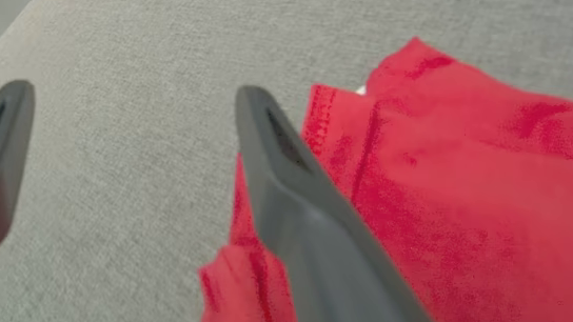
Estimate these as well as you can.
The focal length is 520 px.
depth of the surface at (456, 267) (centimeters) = 13.8
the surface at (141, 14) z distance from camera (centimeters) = 32.7
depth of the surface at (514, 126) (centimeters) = 16.2
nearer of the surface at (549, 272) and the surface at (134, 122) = surface at (549, 272)
